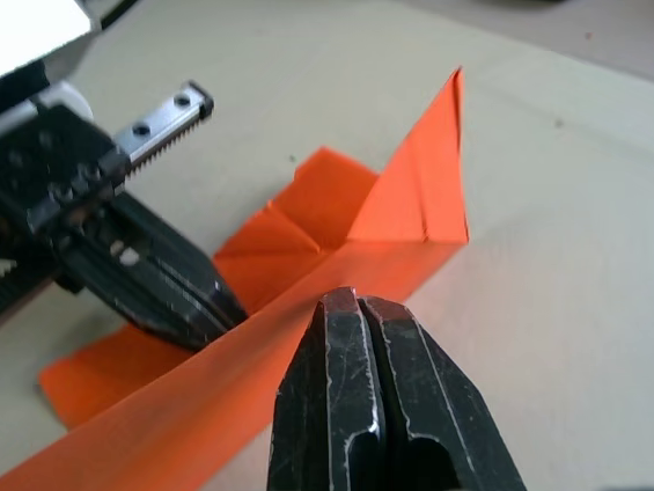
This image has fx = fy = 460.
Q1. Hey, which is nearer the camera, point 352,249 or point 58,132?
A1. point 352,249

Q2. Hey, which is nearer the camera, point 61,281 or point 4,174?
A2. point 4,174

Q3. Let me know the depth of point 89,130. No need to be exact. Write numbers in words.
A3. one hundred forty-three millimetres

Q4. how far between point 352,249 and point 61,281
No need to be exact. Write numbers in words.
A4. one hundred nine millimetres

Q5. Roughly how far is point 4,174 from point 141,301 in the actual scene? No need to be exact. Write numbers in words.
A5. fifty-one millimetres

Q6. the depth at point 223,328? No need to be exact. Write numbers in words.
A6. one hundred forty-five millimetres

Q7. Looking at this photo, what's the depth of point 141,301? No need to be exact. Write numbers in words.
A7. one hundred thirty-nine millimetres

Q8. How long would a straight line from point 223,328 to point 89,130 be? No need to be exact. Write numbers in words.
A8. seventy-six millimetres

